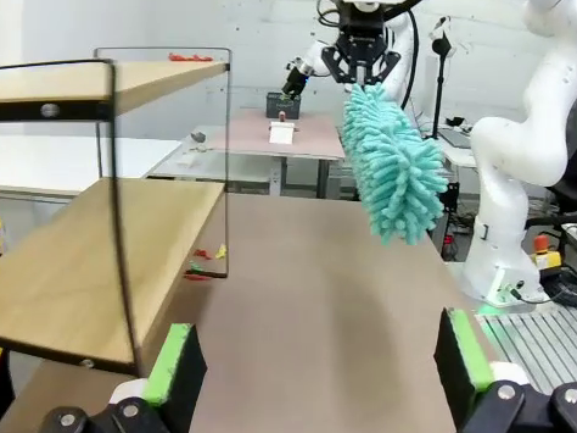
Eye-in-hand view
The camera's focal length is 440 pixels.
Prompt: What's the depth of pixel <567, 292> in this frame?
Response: 92.8 cm

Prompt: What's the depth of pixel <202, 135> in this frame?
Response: 251.0 cm

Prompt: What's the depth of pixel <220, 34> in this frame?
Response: 333.0 cm

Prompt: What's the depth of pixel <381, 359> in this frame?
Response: 54.4 cm

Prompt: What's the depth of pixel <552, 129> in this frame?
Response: 74.7 cm

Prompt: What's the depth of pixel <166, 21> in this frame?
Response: 325.6 cm

